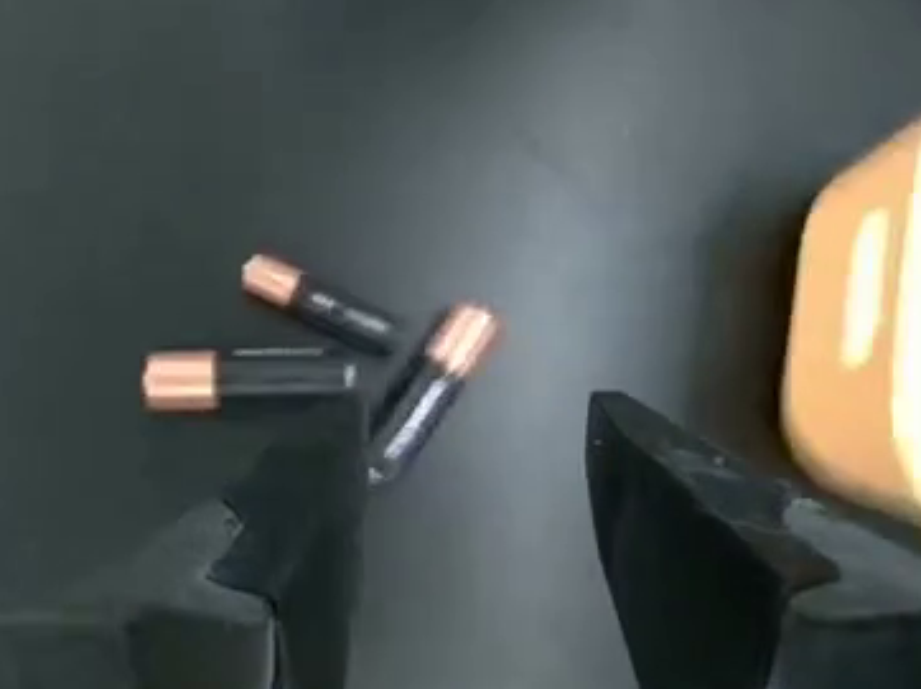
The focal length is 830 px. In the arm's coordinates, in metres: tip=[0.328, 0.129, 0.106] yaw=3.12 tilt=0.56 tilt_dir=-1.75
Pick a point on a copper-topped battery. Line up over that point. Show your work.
Copper-topped battery: at (329, 308)
Where the gripper would land: (390, 440)
Gap right in the picture ~ -0.016 m
Gap up in the picture ~ 0.034 m
Picture right, in the arm's axes = (cos(yaw), sin(yaw)) = (cos(3.12), sin(3.12)) = (-1.000, 0.022)
Picture up, in the arm's axes = (-sin(yaw), cos(yaw)) = (-0.022, -1.000)
Move = gap right * picture right + gap up * picture up = -0.016 * (-1.000, 0.022) + 0.034 * (-0.022, -1.000) = (0.015, -0.034) m
New position = tip + move = (0.328, 0.129) + (0.015, -0.034) = (0.343, 0.095) m
Distance to move = sqrt(0.015**2 + (-0.034)**2) = 0.037 m
Lined up to begin with (within 0.02 m)? 0.037 >= 0.02, so no
